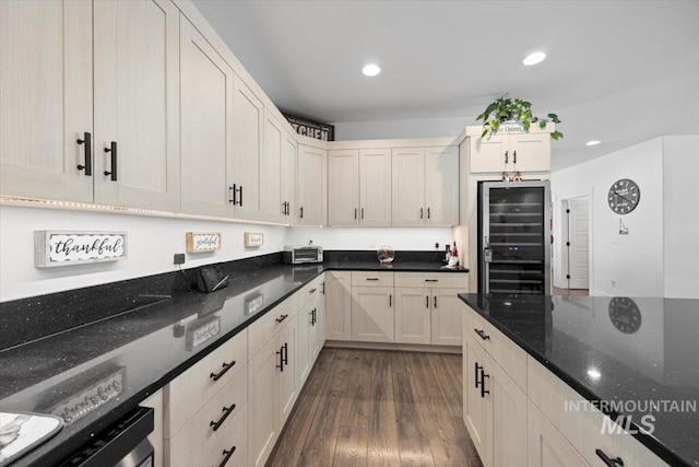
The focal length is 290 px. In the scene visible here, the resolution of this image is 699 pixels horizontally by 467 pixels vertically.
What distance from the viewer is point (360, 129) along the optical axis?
3811mm

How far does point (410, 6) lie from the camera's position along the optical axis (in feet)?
6.19

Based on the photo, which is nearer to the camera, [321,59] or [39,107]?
[39,107]

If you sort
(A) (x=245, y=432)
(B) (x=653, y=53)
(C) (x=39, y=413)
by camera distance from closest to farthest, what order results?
(C) (x=39, y=413) < (A) (x=245, y=432) < (B) (x=653, y=53)

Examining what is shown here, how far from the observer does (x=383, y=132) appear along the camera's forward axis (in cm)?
379

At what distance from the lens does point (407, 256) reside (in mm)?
3711

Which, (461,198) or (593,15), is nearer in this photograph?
(593,15)

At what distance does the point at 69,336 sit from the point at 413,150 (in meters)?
3.24

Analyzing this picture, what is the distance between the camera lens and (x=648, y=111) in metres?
3.42

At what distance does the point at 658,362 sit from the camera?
0.80 metres

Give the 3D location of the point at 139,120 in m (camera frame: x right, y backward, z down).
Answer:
(-0.79, -1.08, -0.42)

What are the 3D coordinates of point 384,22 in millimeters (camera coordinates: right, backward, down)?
(249, -2031, -1478)

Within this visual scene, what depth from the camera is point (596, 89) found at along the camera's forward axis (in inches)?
116

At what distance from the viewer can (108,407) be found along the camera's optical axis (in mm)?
602

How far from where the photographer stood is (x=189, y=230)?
1877 millimetres

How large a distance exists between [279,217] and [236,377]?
5.49 feet

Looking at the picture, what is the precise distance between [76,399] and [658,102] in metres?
5.10

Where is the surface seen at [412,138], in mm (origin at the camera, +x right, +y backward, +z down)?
(787, -3631, -1191)

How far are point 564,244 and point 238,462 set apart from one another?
7.45 metres

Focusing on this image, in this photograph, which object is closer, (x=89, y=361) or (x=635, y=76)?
(x=89, y=361)

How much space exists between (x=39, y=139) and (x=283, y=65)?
2.17 m

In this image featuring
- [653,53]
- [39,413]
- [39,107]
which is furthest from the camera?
[653,53]

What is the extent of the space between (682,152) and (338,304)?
18.1 feet
